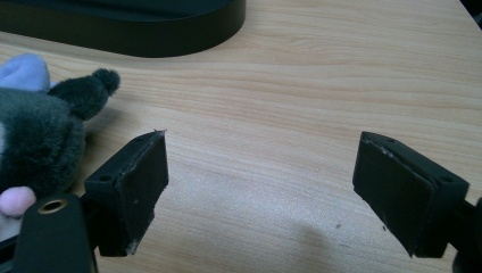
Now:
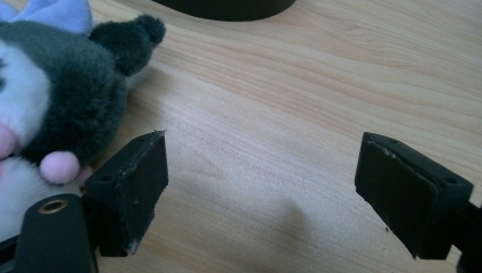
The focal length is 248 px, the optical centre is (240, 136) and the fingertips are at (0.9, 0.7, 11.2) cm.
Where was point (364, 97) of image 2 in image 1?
[309, 94]
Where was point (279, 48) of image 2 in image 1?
[225, 68]
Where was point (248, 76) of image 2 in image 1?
[197, 96]
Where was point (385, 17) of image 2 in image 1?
[325, 26]
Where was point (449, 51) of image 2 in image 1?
[390, 42]
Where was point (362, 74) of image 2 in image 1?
[305, 75]
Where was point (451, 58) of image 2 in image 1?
[393, 47]
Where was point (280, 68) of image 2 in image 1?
[227, 84]
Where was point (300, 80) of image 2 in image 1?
[246, 90]
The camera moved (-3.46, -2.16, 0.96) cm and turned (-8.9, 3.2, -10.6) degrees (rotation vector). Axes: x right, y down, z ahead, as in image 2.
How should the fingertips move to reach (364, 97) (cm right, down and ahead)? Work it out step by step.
Match in image 1: (309, 94)
Lens distortion: small
With the camera's turn undone = (309, 94) rotated by (8.9, -3.2, 10.6) degrees = (307, 67)
Shift in x = 307 - 364 = -57 px
Pixels from centre = 307 - 240 = 67 px
Depth = (focal length * move right - pixels from centre * move ahead) / shift = (248 * (-3.46) - 67 * 0.96) / (-57) = (-858.08 - 64.32) / (-57) = -922.4 / (-57) = 16.2 cm
Right of the camera = (x - centre x) * depth / focal length = (364 - 240) * 16.2 / 248 = 8.1 cm
Down from the camera = (y - centre y) * depth / focal length = (97 - 136) * 16.2 / 248 = -2.5 cm
From the fingertips = (right, down, depth) - fingertips = (8.1, -2.5, 16.2) - (0.9, 0.7, 11.2) = (7.2, -3.2, 5.0) cm
Between the fingers? no
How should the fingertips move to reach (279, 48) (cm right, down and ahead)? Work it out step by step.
Match in image 1: (225, 68)
Lens distortion: small
With the camera's turn undone = (225, 68) rotated by (8.9, -3.2, 10.6) degrees = (227, 21)
Shift in x = 227 - 279 = -52 px
Pixels from centre = 227 - 240 = -13 px
Depth = (focal length * move right - pixels from centre * move ahead) / shift = (248 * (-3.46) - (-13) * 0.96) / (-52) = (-858.08 - (-12.48)) / (-52) = -845.6 / (-52) = 16.3 cm
Right of the camera = (x - centre x) * depth / focal length = (279 - 240) * 16.3 / 248 = 2.6 cm
Down from the camera = (y - centre y) * depth / focal length = (48 - 136) * 16.3 / 248 = -5.8 cm
From the fingertips = (right, down, depth) - fingertips = (2.6, -5.8, 16.3) - (0.9, 0.7, 11.2) = (1.7, -6.5, 5.1) cm
Between the fingers? no
